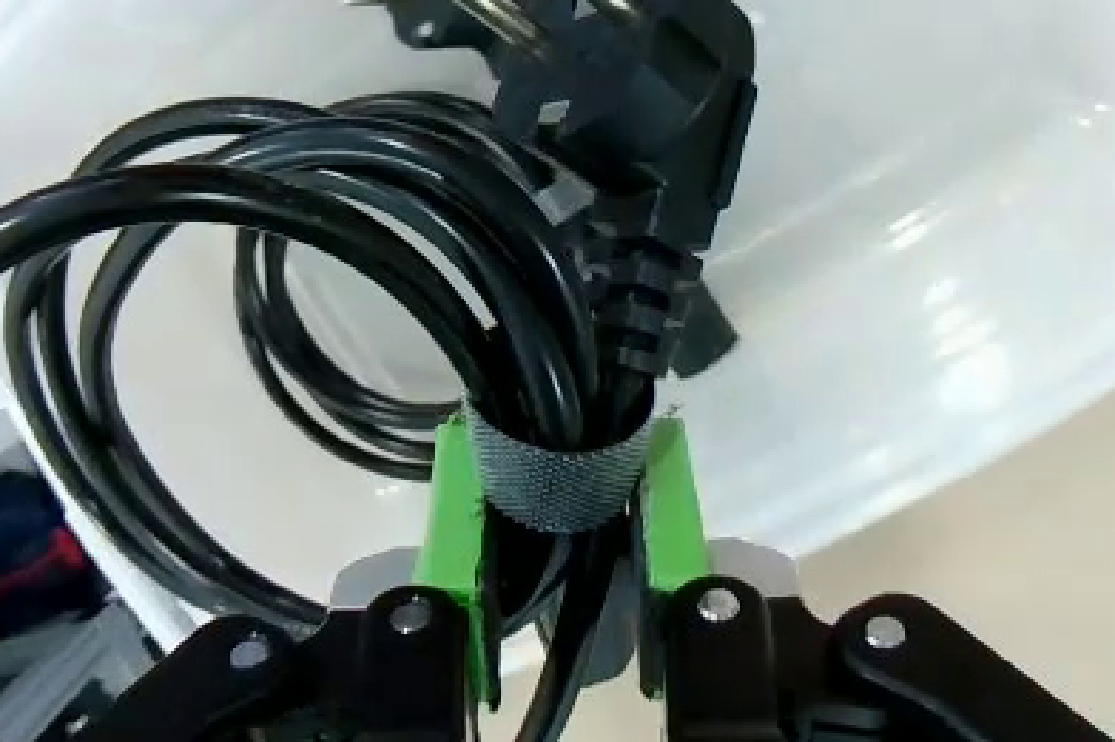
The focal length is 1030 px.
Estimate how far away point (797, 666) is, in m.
0.103
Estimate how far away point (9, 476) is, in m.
1.438
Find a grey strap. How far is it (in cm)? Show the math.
Location: (556, 490)
Edges: (479, 466), (635, 480)
Size in pixels = sqrt((635 - 479)**2 + (480 - 466)**2) = 157 px
Physical size ~ 2.1 cm
Distance from the camera = focal length * physical size / size in pixels = 1030 * 2.1 / 157 = 13.8 cm
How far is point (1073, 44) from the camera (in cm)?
28.8
